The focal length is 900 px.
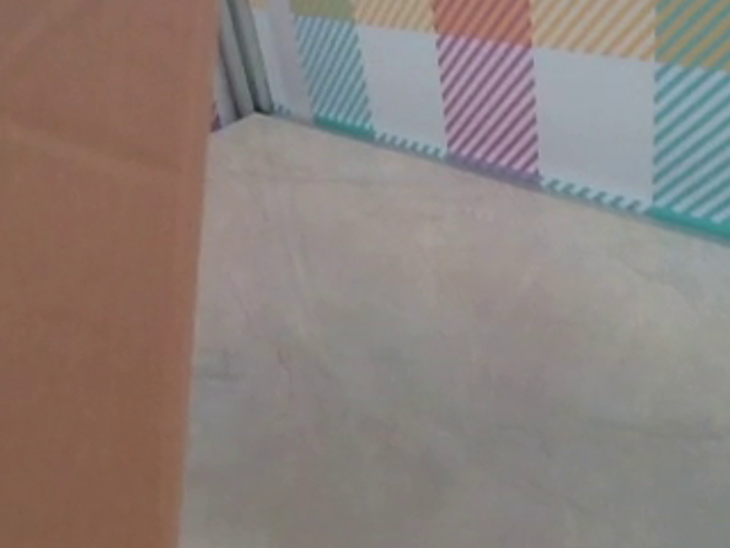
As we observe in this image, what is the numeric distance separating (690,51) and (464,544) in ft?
0.994

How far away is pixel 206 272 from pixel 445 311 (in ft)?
0.564

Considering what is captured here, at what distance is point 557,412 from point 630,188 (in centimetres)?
21.6

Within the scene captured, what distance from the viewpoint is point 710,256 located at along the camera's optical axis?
49.0 cm

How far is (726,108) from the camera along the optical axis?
1.651 feet

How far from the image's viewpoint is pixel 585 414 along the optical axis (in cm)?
40.1

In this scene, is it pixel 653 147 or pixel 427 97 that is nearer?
pixel 653 147

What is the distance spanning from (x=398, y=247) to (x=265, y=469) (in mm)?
198

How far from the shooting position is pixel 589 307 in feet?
1.542

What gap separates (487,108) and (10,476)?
1.978 feet

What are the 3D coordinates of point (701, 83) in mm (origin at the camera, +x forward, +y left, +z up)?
(508, -179, 100)

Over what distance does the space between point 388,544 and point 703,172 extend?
30.0cm

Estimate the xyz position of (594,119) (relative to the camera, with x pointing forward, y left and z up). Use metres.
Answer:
(0.575, -0.139, 0.093)

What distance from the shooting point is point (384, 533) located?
358 mm

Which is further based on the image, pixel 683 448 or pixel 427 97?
pixel 427 97

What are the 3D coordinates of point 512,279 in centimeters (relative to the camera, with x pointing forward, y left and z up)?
(50.4, -8.0, -0.4)

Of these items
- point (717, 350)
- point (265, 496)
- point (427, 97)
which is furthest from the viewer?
point (427, 97)

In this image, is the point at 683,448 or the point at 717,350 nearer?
the point at 683,448

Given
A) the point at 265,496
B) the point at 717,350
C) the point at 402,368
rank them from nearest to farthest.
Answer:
the point at 265,496, the point at 717,350, the point at 402,368

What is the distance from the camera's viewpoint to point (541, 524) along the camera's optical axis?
1.149 feet

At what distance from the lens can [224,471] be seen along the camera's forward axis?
0.406m

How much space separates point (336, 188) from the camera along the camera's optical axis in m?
0.648

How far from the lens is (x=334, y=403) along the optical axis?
1.434ft
